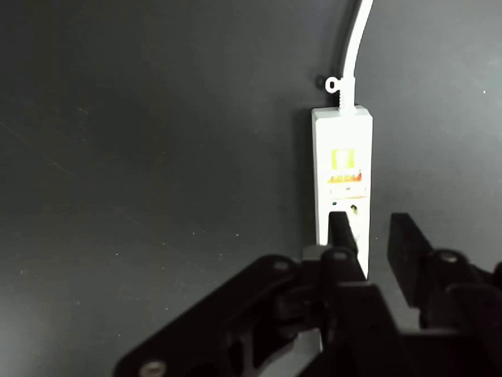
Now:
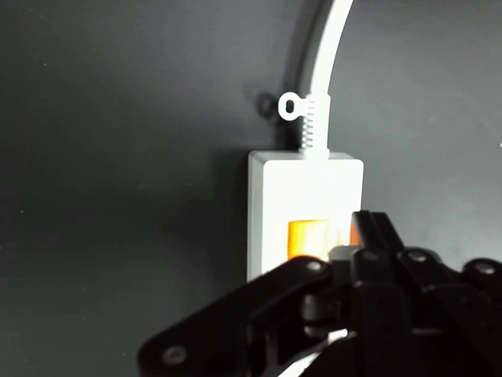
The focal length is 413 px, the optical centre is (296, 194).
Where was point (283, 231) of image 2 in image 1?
[329, 157]
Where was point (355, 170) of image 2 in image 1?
[368, 122]
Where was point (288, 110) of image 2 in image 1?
[331, 87]
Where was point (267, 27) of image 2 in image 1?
[319, 37]
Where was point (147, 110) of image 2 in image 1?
[256, 91]
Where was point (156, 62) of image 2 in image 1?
[259, 65]
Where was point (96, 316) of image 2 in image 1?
[236, 199]
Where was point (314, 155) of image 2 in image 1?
[346, 113]
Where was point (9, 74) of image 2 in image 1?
[190, 79]
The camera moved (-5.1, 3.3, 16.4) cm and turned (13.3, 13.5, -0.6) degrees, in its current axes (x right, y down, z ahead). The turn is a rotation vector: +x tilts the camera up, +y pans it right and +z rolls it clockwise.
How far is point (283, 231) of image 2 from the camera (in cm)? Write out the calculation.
Match in image 1: (329, 157)
Lens distortion: small
Corrected for the turn = (329, 157) rotated by (-13.3, -13.5, 0.6) degrees = (230, 254)
Disparity in x = 230 - 283 = -53 px
Pixels from centre = 230 - 296 = -66 px
Depth = (focal length × move right - pixels from centre × move ahead) / disparity = (413 × (-5.1) - (-66) × 16.4) / (-53) = (-2106.3 - (-1082.4)) / (-53) = -1023.9 / (-53) = 19.3 cm
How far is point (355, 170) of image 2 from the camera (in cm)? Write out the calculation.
Match in image 1: (368, 122)
Lens distortion: small
Corrected for the turn = (368, 122) rotated by (-13.3, -13.5, 0.6) degrees = (269, 220)
Disparity in x = 269 - 355 = -86 px
Pixels from centre = 269 - 296 = -27 px
Depth = (focal length × move right - pixels from centre × move ahead) / disparity = (413 × (-5.1) - (-27) × 16.4) / (-86) = (-2106.3 - (-442.8)) / (-86) = -1663.5 / (-86) = 19.3 cm
